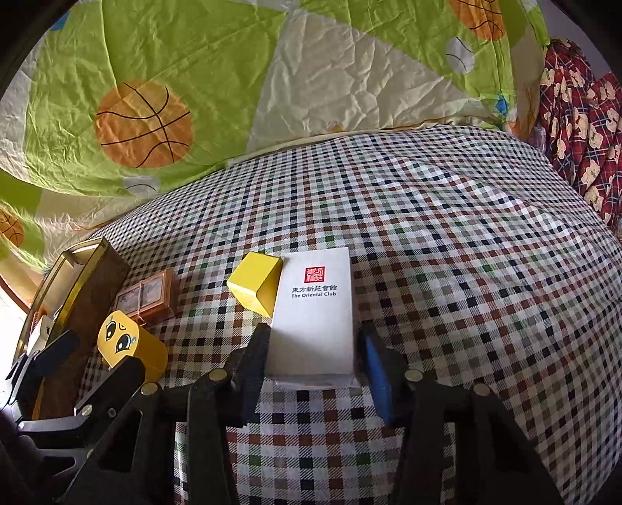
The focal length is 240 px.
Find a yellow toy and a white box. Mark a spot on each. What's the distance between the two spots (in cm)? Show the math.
Yellow toy: pixel (121, 337), depth ≈ 11.8 cm
White box: pixel (311, 335), depth ≈ 10.5 cm
Gap across the image ≈ 13.0 cm
Depth gap = 11.8 − 10.5 = 1.3 cm
Total distance = √(gap across the image² + depth gap²) = √(13.0² + 1.3²) = 13.1 cm
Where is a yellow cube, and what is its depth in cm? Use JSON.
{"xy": [253, 282], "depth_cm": 13.1}
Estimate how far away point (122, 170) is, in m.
0.260
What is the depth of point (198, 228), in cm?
23.5
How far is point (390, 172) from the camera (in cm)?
23.3
